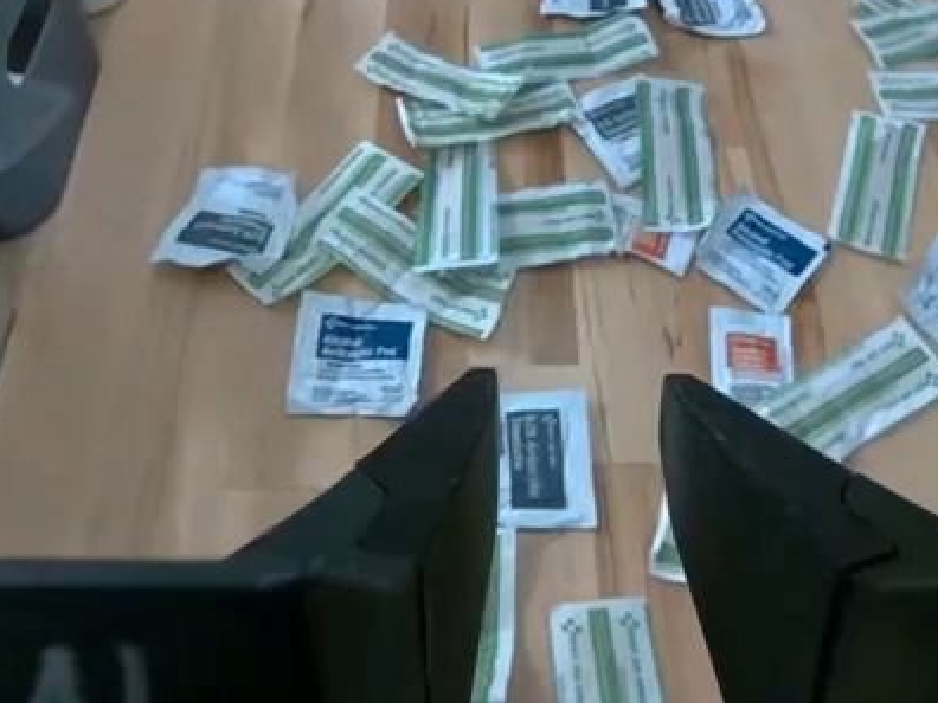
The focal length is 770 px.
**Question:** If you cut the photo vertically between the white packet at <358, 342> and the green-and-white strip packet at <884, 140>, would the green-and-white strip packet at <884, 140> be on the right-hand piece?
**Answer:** Yes.

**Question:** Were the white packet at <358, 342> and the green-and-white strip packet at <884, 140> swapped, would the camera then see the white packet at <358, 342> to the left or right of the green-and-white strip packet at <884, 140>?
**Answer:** Right.

